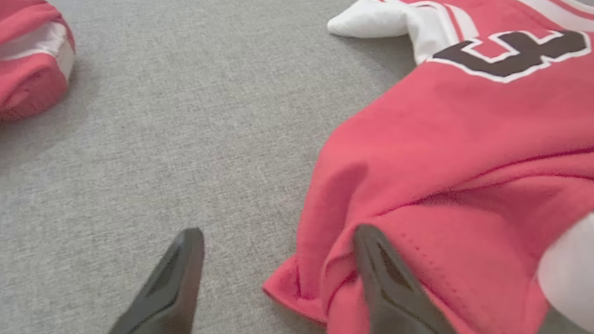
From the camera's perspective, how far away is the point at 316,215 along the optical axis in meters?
0.132

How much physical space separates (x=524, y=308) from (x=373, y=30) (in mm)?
177

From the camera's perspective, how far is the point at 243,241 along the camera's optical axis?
15.6 centimetres

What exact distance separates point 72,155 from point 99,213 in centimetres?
3.7

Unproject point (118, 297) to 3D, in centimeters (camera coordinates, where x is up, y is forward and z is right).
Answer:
(-4.7, 13.7, -6.5)

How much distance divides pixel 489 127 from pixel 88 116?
0.177 m

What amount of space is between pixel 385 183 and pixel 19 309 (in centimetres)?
13.4

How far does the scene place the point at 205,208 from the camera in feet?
0.539

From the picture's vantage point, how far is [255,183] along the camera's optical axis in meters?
0.175

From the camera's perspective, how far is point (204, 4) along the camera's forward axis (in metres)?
0.277

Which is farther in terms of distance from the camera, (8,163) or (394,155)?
(8,163)

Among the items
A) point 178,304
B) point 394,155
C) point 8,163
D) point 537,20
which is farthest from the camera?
point 537,20

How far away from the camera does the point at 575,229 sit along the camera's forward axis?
0.117 meters

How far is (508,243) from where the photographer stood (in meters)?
0.124

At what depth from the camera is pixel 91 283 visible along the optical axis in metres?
0.140

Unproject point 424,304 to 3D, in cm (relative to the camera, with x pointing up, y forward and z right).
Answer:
(-2.8, 7.9, 2.6)

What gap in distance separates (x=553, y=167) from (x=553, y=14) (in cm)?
15.7

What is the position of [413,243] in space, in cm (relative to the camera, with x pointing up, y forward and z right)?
(-2.2, 11.1, 3.2)

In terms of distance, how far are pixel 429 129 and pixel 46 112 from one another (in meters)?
0.177

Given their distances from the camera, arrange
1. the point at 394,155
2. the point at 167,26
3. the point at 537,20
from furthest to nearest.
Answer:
1. the point at 167,26
2. the point at 537,20
3. the point at 394,155

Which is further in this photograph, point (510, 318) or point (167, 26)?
point (167, 26)

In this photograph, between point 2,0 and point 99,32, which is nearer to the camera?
point 2,0

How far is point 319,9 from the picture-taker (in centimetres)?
27.9
